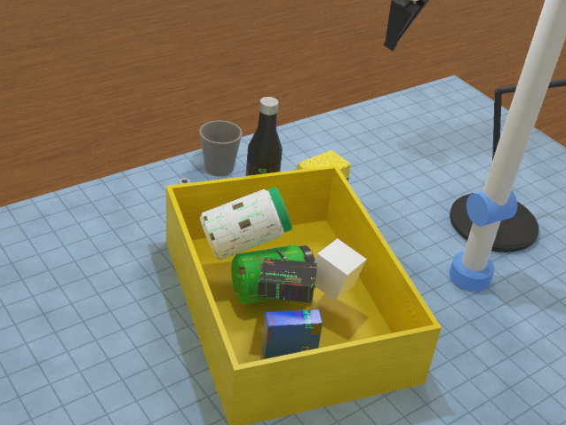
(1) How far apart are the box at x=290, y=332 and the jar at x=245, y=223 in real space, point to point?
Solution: It's about 0.19 m.
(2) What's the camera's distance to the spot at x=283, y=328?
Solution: About 1.17 m.
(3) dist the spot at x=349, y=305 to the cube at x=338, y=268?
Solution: The distance is about 0.12 m.
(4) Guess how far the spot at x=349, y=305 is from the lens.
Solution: 1.32 m from the camera.
